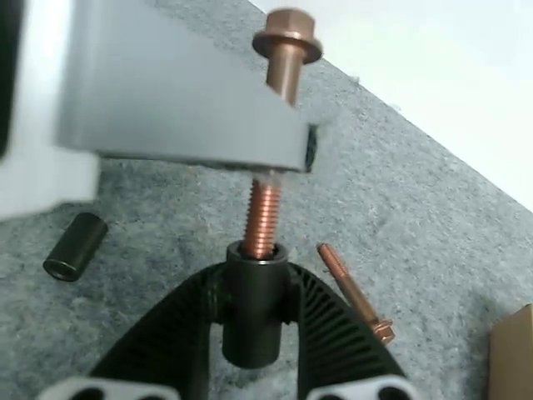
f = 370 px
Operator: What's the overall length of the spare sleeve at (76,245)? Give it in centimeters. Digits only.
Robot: 3.8
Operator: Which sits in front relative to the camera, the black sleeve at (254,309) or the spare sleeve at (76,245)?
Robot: black sleeve
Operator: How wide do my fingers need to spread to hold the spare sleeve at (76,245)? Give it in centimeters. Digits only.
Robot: 1.8
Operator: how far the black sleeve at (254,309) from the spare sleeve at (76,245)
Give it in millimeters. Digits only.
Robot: 123
